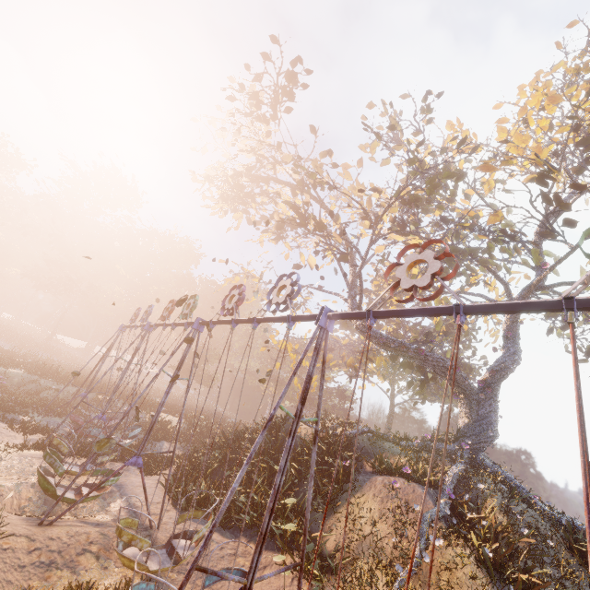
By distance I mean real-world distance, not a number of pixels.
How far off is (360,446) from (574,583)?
7.80 m

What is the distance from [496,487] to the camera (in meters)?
12.2

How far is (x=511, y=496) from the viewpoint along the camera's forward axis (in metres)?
11.7

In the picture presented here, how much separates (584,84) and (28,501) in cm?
3811

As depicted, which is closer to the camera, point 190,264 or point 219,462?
point 219,462

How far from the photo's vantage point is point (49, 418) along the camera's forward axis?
54.5 feet

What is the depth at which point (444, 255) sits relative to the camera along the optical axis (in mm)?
4605

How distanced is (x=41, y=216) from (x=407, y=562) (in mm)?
77134

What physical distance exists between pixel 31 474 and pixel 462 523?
1503 cm

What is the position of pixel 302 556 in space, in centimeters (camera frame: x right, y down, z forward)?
(13, 432, 488)

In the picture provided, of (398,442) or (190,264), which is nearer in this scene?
(398,442)

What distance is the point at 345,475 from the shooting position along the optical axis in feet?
39.5

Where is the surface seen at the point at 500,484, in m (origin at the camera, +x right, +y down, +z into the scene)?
(8.34, 7.70, 11.99)

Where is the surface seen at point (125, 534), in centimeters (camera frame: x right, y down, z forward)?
(-380, 537, 662)

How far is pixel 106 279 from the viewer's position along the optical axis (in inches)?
2482

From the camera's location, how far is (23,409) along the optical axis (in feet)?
52.5

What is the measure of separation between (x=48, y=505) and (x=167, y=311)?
25.1ft

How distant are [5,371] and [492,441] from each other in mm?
32077

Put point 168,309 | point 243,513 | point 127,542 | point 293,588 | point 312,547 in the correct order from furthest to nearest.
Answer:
point 168,309 → point 243,513 → point 293,588 → point 312,547 → point 127,542

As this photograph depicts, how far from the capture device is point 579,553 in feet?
32.3

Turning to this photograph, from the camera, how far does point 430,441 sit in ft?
57.2

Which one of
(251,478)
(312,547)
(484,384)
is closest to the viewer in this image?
(312,547)

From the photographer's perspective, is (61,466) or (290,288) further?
(61,466)
